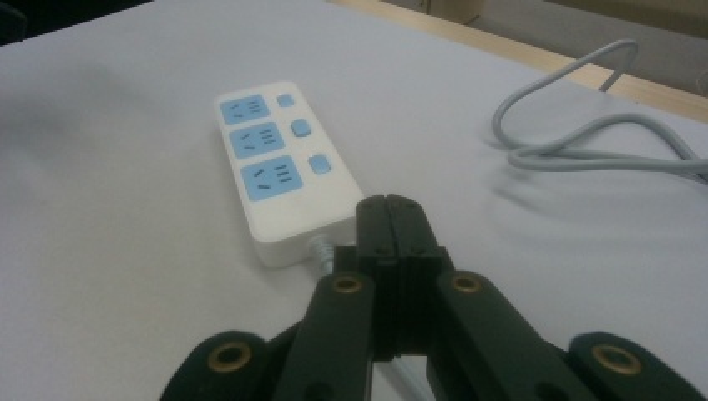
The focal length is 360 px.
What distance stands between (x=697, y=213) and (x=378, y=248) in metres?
0.29

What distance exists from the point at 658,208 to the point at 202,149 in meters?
0.35

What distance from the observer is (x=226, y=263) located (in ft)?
0.75

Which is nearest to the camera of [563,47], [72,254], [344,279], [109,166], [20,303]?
[344,279]

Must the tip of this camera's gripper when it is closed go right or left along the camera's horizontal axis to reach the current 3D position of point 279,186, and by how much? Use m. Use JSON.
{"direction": "left", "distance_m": 0.055}

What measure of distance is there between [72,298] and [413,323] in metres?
0.22

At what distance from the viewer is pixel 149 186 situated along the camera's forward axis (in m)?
0.27

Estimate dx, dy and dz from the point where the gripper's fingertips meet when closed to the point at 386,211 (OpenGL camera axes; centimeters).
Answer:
(0.2, 0.3, -0.2)

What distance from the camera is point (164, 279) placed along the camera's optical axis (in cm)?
22.0

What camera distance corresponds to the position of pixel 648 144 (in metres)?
0.30

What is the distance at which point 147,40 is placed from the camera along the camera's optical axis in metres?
0.43

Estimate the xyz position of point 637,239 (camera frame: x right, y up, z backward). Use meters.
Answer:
(0.187, -0.026, -0.238)

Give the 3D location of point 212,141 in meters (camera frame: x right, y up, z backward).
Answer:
(-0.119, 0.050, -0.306)

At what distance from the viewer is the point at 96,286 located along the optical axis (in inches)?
8.55

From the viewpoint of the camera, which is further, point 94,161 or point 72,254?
point 94,161

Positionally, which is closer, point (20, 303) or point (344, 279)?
point (344, 279)

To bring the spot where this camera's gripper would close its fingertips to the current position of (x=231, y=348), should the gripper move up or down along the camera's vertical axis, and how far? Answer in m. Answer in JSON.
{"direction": "down", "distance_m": 0.017}

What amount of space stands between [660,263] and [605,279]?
4.2cm

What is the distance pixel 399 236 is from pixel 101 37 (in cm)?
51.3

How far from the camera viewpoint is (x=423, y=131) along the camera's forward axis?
0.31 meters

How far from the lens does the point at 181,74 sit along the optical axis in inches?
14.91

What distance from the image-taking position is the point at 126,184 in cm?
27.4

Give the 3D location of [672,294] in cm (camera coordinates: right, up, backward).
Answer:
(18.7, -5.6, -21.2)

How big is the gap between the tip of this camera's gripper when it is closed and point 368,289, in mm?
43

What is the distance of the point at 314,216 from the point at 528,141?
0.657 ft

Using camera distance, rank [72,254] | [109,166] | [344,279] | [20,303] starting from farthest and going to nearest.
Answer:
[109,166] → [72,254] → [20,303] → [344,279]

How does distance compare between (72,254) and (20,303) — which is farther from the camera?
(72,254)
